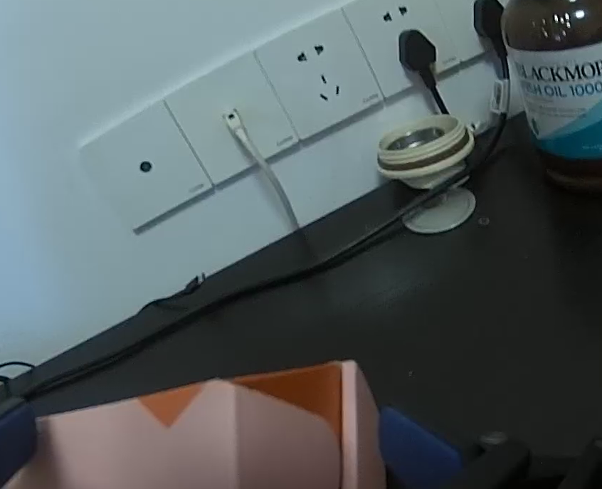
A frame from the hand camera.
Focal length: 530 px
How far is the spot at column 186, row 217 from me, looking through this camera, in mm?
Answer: Maybe 467 mm.
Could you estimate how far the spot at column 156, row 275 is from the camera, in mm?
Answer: Looks like 482 mm.
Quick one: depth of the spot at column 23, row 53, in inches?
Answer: 15.0 in.
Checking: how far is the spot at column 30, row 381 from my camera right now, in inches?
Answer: About 17.8 in.
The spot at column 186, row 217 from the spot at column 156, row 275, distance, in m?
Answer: My estimate is 0.065 m.
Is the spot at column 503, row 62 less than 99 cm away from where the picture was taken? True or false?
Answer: True
